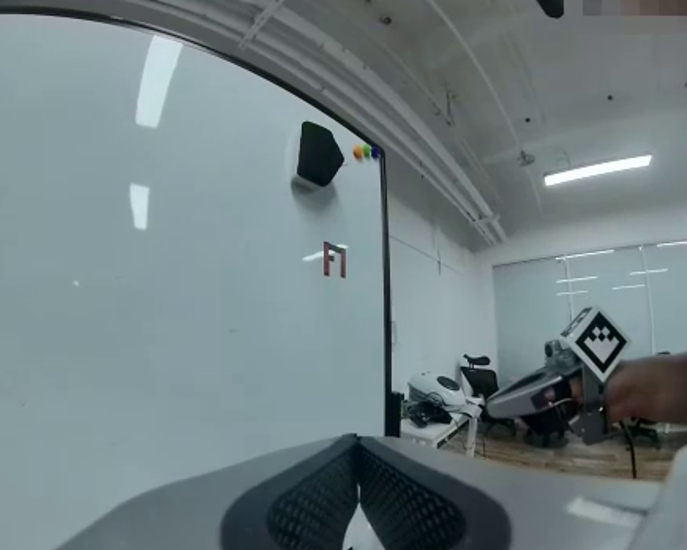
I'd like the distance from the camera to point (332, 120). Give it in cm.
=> 47.3 cm
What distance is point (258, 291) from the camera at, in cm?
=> 30.1 cm
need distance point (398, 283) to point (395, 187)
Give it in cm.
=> 101.5 cm
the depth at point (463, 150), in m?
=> 2.398 m
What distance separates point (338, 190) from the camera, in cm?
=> 44.6 cm
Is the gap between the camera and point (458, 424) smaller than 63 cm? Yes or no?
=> no
